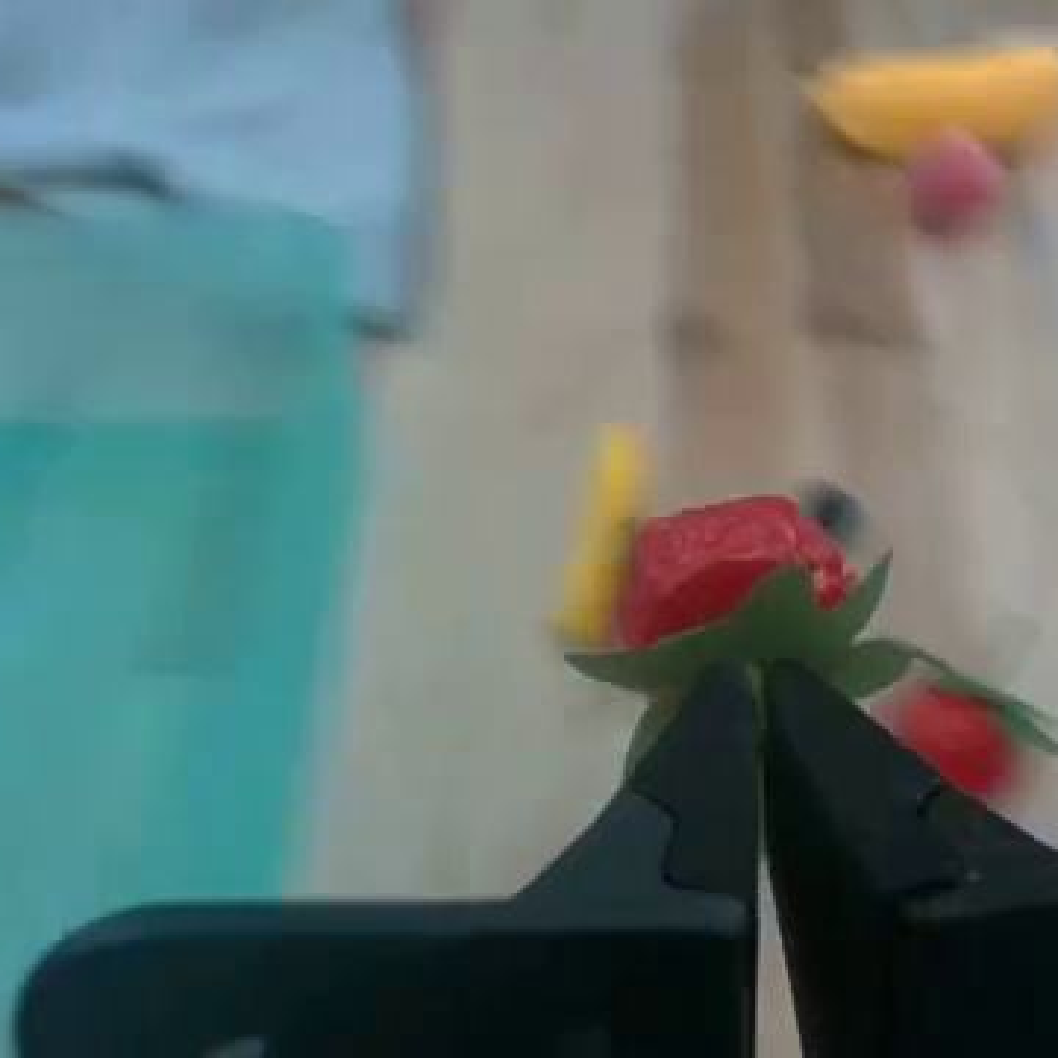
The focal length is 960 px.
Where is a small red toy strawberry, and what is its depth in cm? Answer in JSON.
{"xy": [941, 724], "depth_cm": 20.6}
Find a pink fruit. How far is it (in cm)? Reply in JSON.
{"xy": [956, 174], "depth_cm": 31.5}
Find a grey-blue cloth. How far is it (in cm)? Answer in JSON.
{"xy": [101, 104], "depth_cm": 34.2}
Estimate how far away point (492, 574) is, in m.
0.254
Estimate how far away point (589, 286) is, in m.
0.314
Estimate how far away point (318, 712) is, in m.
0.232
